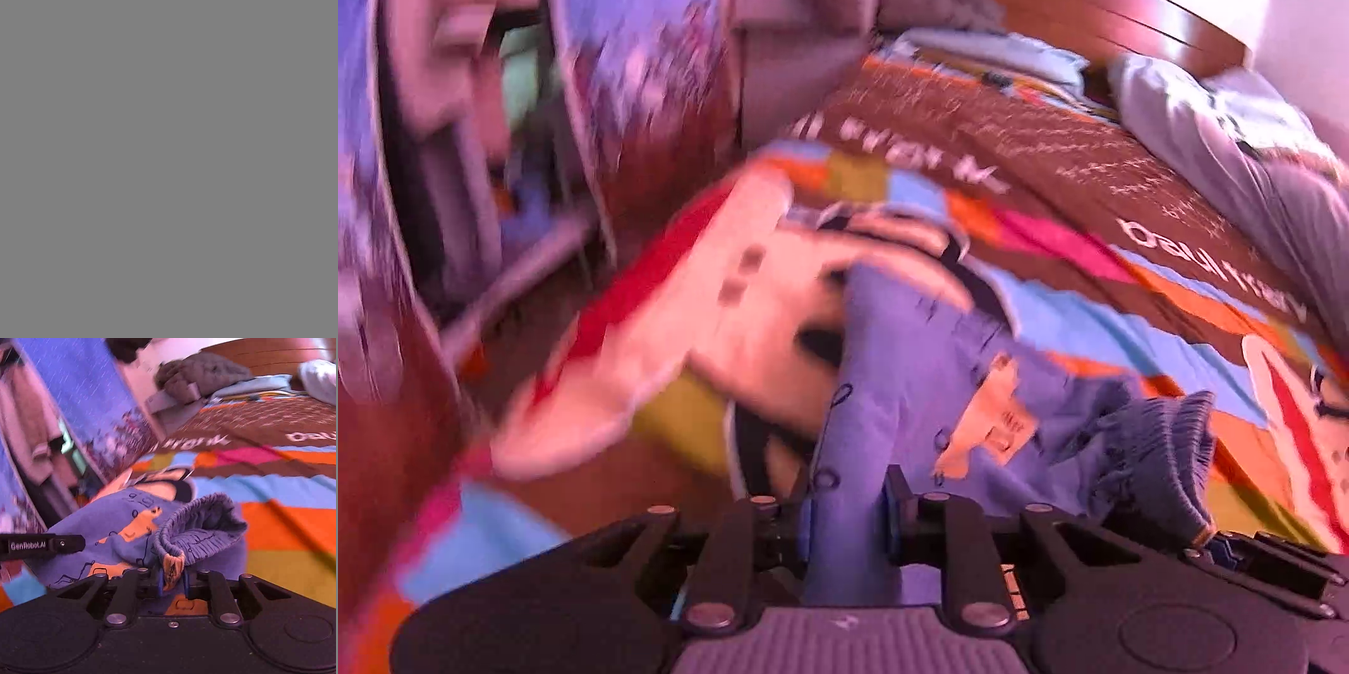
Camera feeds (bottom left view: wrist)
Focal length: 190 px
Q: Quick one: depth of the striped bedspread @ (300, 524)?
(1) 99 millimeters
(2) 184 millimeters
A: 2
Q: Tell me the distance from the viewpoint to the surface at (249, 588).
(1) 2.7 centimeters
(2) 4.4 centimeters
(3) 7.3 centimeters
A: 3
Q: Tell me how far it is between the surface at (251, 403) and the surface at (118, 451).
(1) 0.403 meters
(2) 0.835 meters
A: 2
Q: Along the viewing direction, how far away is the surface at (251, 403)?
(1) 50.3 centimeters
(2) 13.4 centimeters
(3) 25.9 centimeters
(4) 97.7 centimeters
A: 4
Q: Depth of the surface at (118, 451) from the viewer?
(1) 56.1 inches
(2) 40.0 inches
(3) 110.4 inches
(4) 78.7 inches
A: 2
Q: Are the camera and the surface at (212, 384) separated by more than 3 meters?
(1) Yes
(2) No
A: 2
